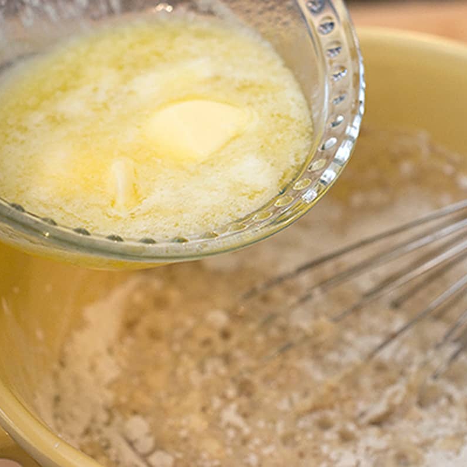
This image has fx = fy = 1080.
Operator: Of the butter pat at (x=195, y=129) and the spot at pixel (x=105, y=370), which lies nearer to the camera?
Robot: the butter pat at (x=195, y=129)
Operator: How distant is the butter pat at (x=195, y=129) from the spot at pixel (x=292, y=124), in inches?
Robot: 1.0 inches
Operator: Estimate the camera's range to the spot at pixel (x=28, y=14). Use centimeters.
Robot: 30.5 centimeters
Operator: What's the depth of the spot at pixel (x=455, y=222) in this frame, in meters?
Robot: 0.371 meters
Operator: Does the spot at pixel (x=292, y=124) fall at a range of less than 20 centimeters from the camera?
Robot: no
